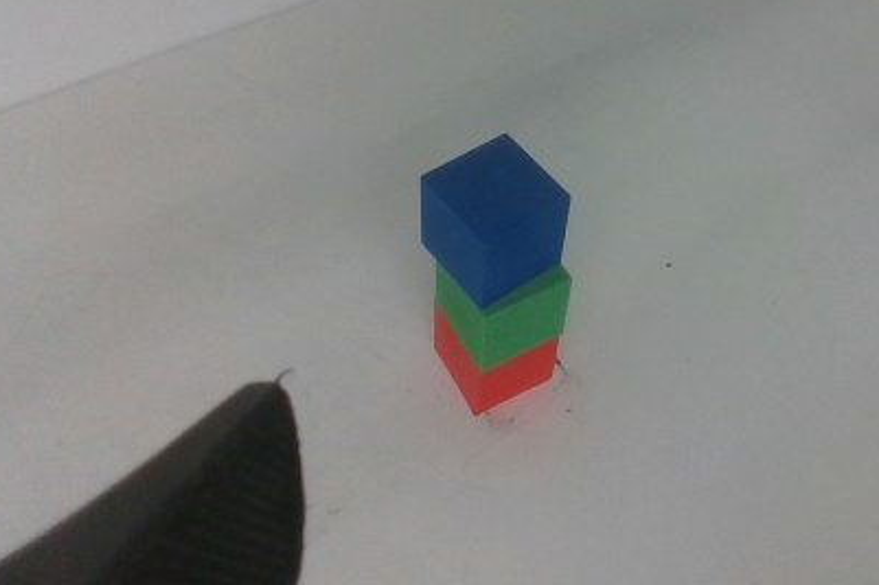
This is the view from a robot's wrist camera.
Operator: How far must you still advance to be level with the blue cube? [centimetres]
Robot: 31.3
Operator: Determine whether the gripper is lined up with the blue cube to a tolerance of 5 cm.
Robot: no
